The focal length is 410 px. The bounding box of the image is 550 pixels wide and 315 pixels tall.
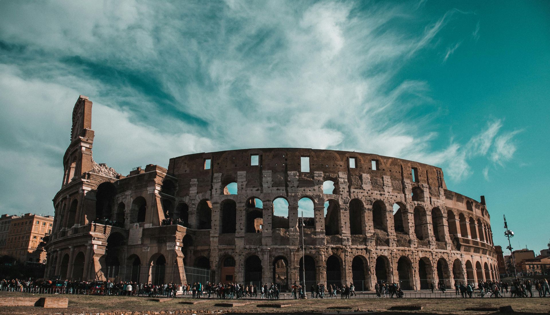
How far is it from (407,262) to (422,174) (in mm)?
8852

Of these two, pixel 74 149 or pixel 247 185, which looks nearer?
pixel 247 185

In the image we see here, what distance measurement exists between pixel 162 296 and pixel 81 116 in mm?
25635

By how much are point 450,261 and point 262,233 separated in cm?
1825

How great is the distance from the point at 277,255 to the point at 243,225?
3768mm

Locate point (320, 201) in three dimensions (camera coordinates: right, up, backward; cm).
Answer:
(387, -372, -3434)

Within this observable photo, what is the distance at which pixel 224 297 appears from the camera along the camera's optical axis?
85.7 feet

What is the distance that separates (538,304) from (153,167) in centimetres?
2982

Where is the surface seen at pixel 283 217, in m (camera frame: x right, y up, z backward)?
(0.77, -5.67, -38.31)

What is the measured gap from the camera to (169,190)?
37031mm

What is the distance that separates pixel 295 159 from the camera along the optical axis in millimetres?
35469

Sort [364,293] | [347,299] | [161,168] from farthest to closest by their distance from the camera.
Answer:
[161,168] > [364,293] > [347,299]

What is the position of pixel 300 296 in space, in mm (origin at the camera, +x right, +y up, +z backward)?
(1664, -9234, -26938)

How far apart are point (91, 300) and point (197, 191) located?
15.6m

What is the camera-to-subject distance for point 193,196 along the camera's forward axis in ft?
117

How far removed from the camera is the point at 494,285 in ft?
95.1

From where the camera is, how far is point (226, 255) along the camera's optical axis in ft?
110

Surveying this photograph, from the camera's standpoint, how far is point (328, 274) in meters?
34.1

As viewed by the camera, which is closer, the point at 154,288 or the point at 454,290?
the point at 154,288

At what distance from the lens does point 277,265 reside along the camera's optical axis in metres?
42.7

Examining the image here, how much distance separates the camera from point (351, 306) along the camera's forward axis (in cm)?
1927

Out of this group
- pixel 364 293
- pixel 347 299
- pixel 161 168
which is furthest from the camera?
pixel 161 168
